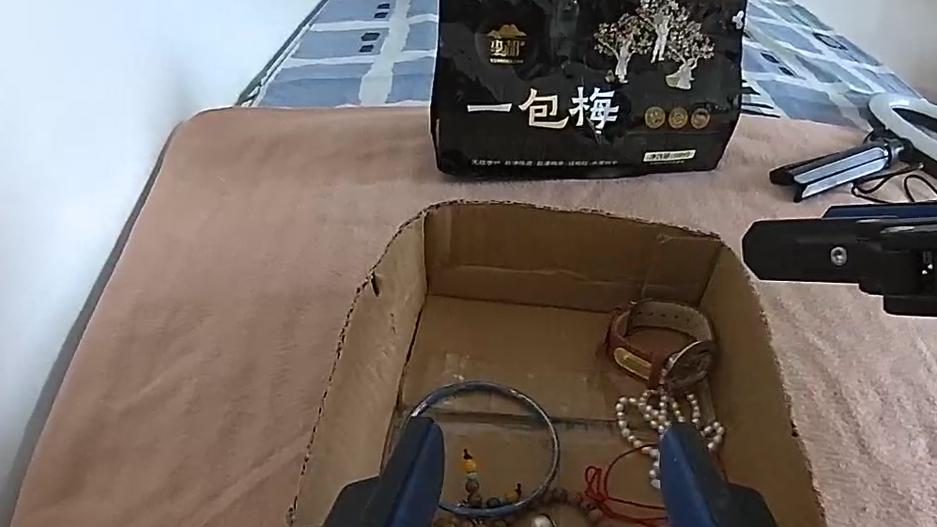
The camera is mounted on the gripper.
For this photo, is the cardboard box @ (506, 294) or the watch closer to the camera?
watch
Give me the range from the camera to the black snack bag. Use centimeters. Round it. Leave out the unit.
38
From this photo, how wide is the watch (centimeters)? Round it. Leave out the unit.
6
